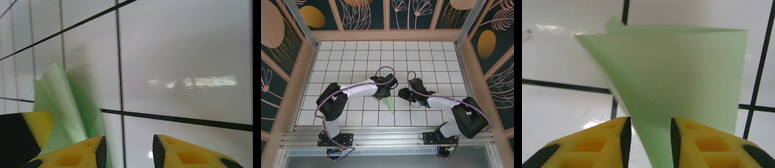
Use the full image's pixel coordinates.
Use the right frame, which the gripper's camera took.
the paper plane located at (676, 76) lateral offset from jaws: Right: 1.8 cm.
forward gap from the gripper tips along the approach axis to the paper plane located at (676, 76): 3.8 cm.
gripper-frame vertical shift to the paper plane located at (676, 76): Up: 0.6 cm.
